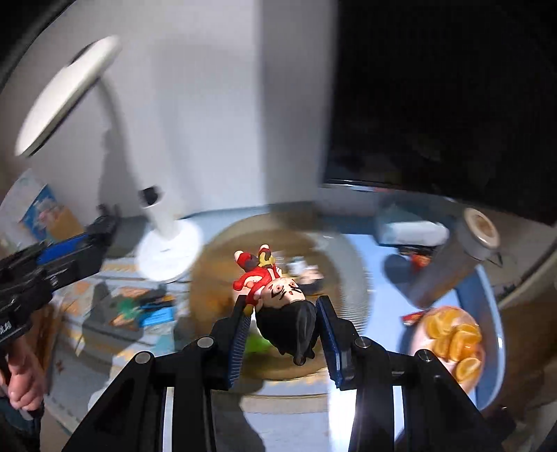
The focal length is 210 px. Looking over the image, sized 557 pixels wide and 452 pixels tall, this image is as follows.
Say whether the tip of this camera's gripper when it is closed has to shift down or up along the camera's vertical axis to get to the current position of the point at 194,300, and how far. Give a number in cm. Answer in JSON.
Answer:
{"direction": "down", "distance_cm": 4.5}

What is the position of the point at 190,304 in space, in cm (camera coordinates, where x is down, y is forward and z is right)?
(8.4, 28.2, -13.1)

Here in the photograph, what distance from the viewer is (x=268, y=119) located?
29.9cm

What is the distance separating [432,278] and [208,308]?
1.172 feet

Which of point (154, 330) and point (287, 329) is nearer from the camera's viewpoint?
point (287, 329)

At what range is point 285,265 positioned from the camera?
364mm

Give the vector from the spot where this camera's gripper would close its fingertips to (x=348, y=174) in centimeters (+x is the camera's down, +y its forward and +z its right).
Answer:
(-13.1, 13.1, 8.8)

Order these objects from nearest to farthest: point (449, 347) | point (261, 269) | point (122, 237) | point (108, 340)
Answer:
1. point (261, 269)
2. point (449, 347)
3. point (108, 340)
4. point (122, 237)

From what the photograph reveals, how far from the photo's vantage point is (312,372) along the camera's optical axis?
226 mm

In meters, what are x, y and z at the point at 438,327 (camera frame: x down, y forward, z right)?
(0.139, 0.275, 0.269)

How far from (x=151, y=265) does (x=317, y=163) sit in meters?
0.377

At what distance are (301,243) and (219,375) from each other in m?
0.350

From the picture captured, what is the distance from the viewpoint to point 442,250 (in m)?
0.252

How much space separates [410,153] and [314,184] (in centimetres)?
20.9

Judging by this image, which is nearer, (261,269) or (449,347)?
(261,269)

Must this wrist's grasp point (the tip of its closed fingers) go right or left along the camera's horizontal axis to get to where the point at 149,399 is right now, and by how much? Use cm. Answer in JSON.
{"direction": "left", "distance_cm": 4.3}

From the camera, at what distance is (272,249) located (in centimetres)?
39.8

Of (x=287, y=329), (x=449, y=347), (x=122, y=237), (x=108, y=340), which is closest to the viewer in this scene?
(x=287, y=329)

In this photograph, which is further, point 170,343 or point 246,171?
point 246,171

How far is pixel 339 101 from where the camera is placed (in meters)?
0.187

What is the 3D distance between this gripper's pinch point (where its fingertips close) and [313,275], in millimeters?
213

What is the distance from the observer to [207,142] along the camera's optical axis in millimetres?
329

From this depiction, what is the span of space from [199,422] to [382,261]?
16.50 inches

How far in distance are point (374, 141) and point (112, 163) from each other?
19.47 inches

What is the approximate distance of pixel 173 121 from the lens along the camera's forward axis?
0.943 ft

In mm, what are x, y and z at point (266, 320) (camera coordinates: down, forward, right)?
(36, 99, -7)

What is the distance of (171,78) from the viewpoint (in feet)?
0.737
